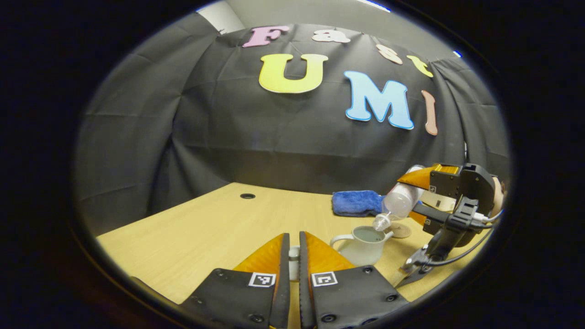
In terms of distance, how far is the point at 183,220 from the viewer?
0.847 feet

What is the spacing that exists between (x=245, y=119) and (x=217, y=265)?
610mm

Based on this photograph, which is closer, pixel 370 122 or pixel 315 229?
pixel 315 229

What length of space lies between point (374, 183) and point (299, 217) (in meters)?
0.438

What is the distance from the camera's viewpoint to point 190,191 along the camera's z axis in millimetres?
636

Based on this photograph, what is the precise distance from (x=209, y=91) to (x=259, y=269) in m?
0.827

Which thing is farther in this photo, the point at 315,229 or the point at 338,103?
the point at 338,103

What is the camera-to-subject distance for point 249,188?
63.4 cm

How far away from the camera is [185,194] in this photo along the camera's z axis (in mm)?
631

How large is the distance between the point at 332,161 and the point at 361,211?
28.4 cm

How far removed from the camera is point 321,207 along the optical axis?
0.486 meters

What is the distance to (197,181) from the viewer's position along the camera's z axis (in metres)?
0.633

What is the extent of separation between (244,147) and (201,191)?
34.7 centimetres

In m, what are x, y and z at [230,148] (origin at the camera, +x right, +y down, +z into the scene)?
(-0.274, -0.101, 0.613)

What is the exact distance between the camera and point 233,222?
12.29 inches

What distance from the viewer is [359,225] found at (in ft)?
1.146

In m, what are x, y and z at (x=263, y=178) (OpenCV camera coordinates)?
(-0.128, 0.054, 0.660)

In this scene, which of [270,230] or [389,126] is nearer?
[270,230]

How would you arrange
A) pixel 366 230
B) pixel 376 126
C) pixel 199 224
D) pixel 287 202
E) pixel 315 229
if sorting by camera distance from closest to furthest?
pixel 366 230, pixel 199 224, pixel 315 229, pixel 287 202, pixel 376 126

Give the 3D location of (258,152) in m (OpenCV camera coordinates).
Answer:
(-0.142, -0.077, 0.617)

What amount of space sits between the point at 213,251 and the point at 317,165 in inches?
20.68

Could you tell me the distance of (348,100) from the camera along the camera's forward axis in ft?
1.862

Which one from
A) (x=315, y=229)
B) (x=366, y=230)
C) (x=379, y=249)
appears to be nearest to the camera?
(x=379, y=249)
